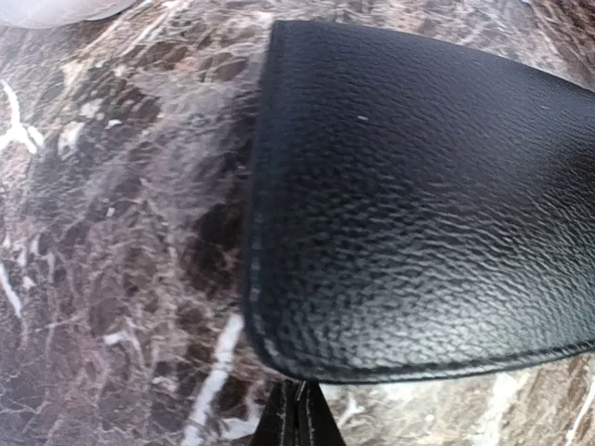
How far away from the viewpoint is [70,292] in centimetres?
10.0

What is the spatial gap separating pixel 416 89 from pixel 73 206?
12.8 cm

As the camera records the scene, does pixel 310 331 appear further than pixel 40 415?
No

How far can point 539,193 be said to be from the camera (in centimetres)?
7.6

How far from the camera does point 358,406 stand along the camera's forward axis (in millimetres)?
94

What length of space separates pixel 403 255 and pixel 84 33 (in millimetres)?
168

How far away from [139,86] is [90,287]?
8.0 centimetres

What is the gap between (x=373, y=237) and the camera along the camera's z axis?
0.247ft

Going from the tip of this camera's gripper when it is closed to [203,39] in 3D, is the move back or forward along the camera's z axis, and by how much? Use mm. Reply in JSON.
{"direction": "forward", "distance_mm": 19}

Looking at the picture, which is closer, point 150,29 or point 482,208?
point 482,208

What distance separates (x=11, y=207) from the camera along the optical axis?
10.5 centimetres

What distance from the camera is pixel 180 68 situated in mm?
110

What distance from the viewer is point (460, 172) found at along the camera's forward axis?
78mm

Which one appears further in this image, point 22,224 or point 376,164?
point 22,224

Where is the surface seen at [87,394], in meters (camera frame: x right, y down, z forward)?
(-0.079, 0.067, 0.096)

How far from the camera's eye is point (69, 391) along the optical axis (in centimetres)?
9.6

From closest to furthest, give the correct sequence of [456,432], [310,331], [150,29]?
1. [310,331]
2. [456,432]
3. [150,29]

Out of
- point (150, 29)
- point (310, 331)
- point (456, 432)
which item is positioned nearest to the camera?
point (310, 331)

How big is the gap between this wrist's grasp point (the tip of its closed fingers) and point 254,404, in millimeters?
16

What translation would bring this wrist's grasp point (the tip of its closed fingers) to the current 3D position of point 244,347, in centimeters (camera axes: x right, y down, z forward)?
(-1.7, -1.4, 0.5)

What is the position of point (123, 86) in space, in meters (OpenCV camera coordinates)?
(-0.068, -0.056, 0.110)

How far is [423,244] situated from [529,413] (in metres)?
0.10

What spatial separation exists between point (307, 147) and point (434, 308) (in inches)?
2.02

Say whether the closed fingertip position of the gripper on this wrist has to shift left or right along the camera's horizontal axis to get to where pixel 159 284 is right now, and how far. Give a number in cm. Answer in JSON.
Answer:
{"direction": "left", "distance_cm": 4.6}

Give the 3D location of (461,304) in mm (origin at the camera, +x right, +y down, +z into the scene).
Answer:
(43, 20, 71)

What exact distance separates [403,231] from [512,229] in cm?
3.5

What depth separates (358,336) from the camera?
7.0 centimetres
